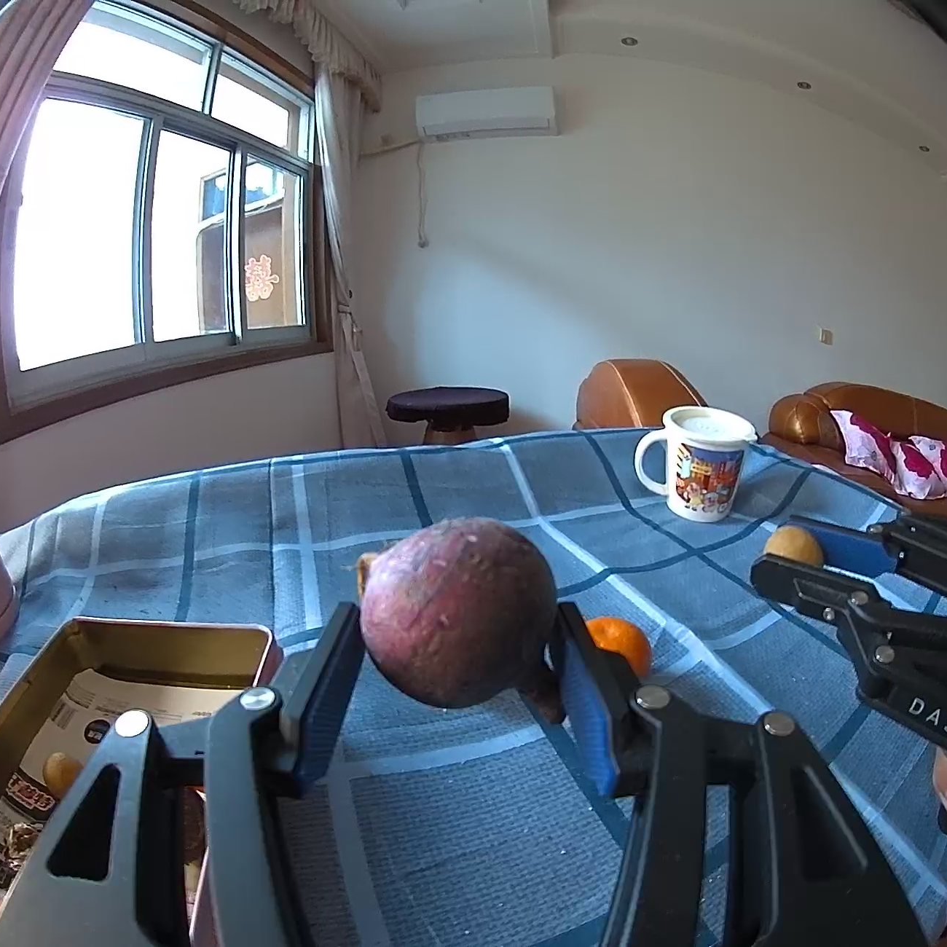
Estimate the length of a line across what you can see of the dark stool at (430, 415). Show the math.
Real size ≈ 56.9 cm
Opposite edges: (387, 415), (508, 415)
Apparent size = 508 - 387 = 121 px
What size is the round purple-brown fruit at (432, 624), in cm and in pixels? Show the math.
Real size ≈ 4.4 cm
Opposite edges: (362, 629), (553, 617)
Apparent size = √((553 - 362)² + (629 - 617)²) = 191 px
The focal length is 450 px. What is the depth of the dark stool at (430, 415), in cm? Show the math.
Distance from the camera = focal length · real size / apparent size = 450 · 56.9 / 121 = 211.6 cm
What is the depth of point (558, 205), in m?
2.003
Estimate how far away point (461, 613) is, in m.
0.089
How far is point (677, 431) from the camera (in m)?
0.380
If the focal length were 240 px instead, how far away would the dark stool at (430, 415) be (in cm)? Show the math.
Distance from the camera = focal length · real size / apparent size = 240 · 56.9 / 121 = 112.9 cm
